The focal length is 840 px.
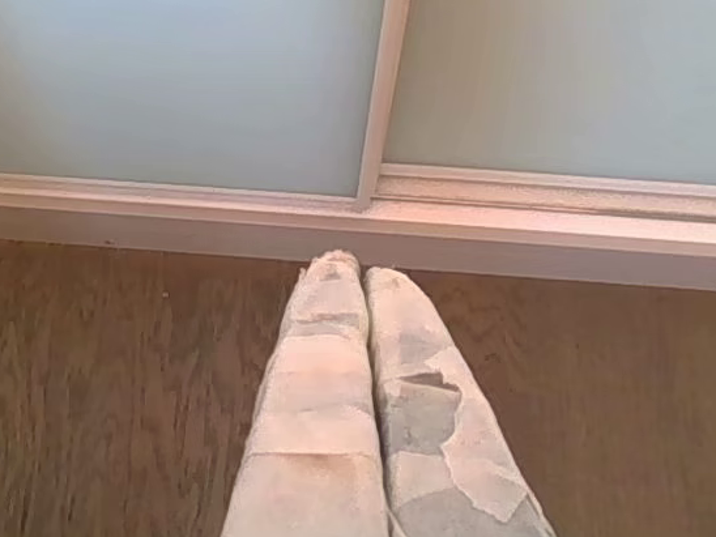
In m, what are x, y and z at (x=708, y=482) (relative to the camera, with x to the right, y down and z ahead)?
(0.317, 0.196, 0.781)

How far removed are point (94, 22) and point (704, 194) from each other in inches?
20.53

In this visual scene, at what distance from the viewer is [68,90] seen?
66.5 centimetres

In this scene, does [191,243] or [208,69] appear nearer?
[208,69]

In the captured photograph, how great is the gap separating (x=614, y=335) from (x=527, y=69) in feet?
1.049

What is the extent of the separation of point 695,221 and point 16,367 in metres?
0.639

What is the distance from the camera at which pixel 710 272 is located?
0.845m

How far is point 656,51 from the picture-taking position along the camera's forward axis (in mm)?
617

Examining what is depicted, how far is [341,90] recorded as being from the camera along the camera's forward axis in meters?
0.656

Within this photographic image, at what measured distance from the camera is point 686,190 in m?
0.754

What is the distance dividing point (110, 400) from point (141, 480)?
82 millimetres

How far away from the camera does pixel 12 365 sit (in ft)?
2.493

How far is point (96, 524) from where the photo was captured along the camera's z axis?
2.283 ft

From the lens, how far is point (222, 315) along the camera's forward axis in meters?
0.807

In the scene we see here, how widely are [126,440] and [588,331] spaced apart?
45.4cm

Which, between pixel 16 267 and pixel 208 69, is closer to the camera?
pixel 208 69

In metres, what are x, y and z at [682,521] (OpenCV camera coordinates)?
(0.288, 0.227, 0.762)

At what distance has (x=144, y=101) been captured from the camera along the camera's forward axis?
672 mm

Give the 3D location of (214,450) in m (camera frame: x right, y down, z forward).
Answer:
(-0.130, 0.164, 0.741)

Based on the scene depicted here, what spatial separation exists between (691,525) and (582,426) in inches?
4.96
